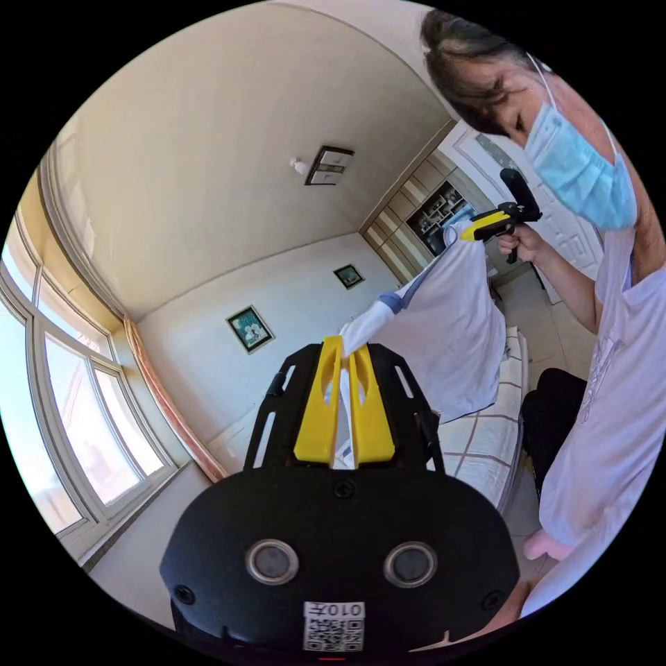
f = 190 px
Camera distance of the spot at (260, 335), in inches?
101.5
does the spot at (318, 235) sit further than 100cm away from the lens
Yes
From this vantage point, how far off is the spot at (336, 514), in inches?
1.6
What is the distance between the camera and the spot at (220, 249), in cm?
212.9
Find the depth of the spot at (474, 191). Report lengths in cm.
226.6
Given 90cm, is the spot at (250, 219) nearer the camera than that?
No
